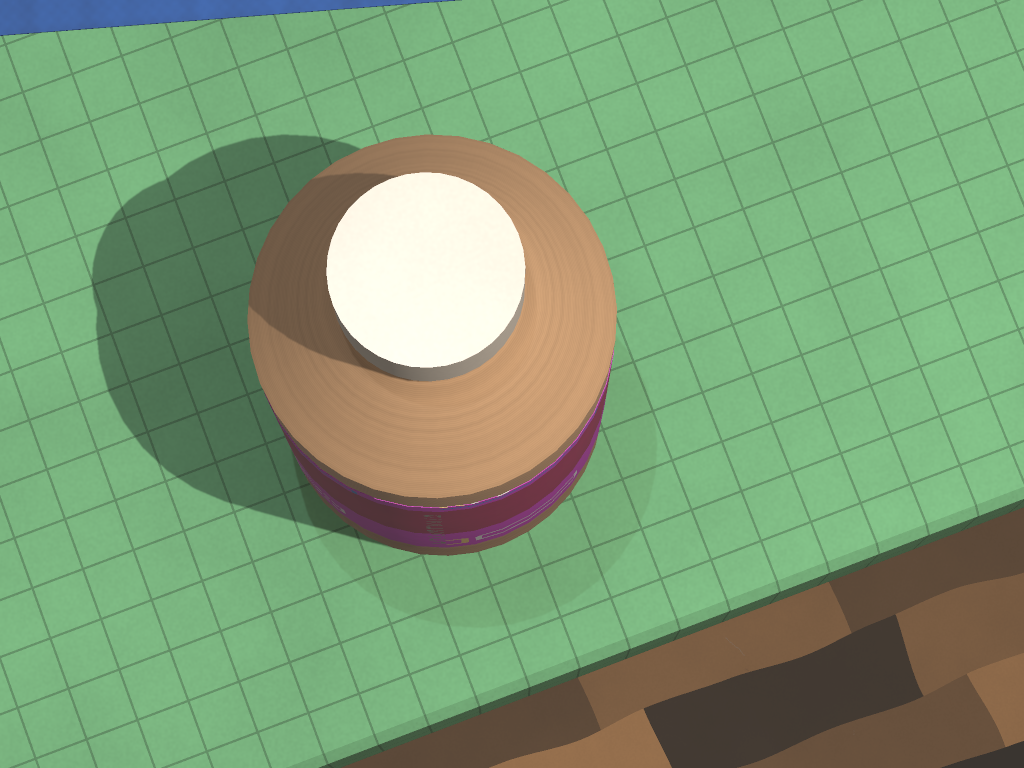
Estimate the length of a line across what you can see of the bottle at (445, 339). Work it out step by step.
Actual size ≈ 5.9 cm
Edge pixels: (279, 423), (606, 259)
Size in pixels = √((606 − 279)² + (423 − 259)²) = 366 px
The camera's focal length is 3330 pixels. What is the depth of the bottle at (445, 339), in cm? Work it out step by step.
Depth = focal length × actual size / size in pixels = 3330 × 5.9 / 366 = 53.7 cm
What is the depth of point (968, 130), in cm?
63.4
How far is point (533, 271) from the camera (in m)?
0.521
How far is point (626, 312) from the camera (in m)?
0.629
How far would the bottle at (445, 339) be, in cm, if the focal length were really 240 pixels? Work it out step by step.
Depth = focal length × actual size / size in pixels = 240 × 5.9 / 366 = 3.9 cm
